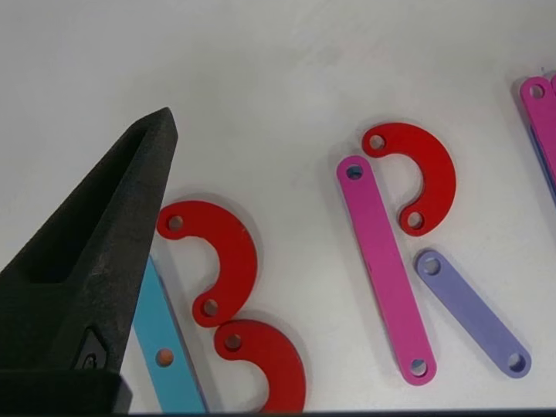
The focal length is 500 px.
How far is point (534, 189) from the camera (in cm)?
30.1
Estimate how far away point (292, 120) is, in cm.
30.0
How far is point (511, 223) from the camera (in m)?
0.30
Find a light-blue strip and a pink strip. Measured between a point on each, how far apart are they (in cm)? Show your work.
Light-blue strip: at (158, 335), depth ≈ 26.3 cm
Pink strip: at (354, 173), depth ≈ 29.5 cm
Gap across the image ≈ 13.5 cm
Depth gap = 29.5 - 26.3 = 3.2 cm
Total distance = √(gap across the image² + depth gap²) = √(13.5² + 3.2²) = 13.9 cm
